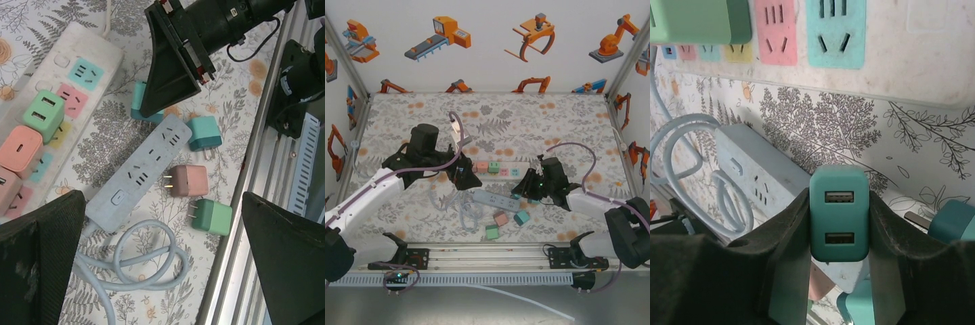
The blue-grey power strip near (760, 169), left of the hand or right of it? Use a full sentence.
Relative to the end effector, the blue-grey power strip near (760, 169) falls on the left.
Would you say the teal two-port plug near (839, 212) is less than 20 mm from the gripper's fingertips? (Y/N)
N
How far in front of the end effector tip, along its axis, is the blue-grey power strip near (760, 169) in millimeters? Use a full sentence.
The approach-axis offset between the TCP and the blue-grey power strip near (760, 169) is 42 mm.
